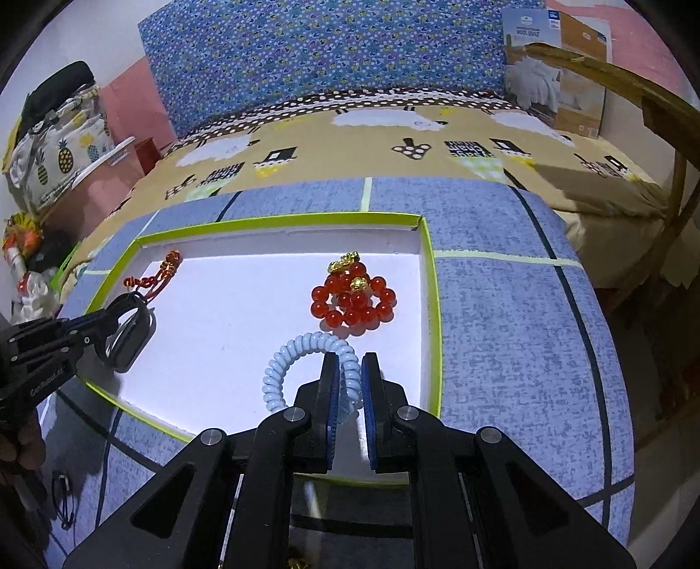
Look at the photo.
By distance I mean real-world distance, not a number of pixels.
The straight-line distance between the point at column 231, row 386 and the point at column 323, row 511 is 0.085 metres.
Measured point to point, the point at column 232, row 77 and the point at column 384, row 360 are 1.376 metres apart.
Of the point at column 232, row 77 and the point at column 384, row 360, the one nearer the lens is the point at column 384, row 360.
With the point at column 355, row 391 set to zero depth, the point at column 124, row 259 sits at 0.078 metres.
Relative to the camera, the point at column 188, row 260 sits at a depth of 0.221 metres.
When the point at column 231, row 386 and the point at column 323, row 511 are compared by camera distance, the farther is the point at column 231, row 386.
